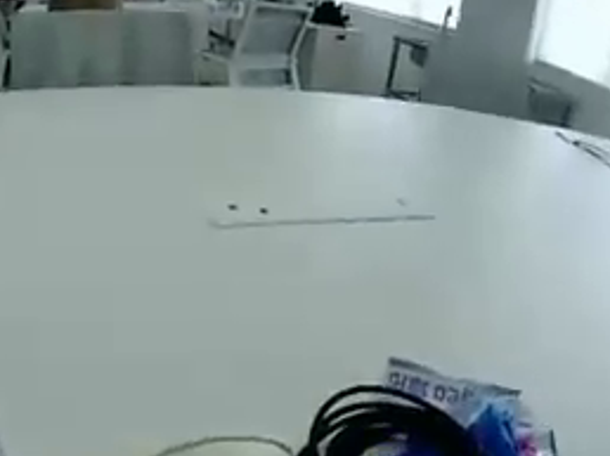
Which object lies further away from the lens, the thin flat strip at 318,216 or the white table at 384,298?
The thin flat strip.
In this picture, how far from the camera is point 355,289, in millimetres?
435 mm.
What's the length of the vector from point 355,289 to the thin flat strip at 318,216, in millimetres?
135 mm.
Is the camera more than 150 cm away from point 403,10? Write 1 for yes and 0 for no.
1
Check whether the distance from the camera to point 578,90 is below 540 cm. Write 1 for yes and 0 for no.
1
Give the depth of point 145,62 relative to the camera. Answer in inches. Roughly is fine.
42 in.
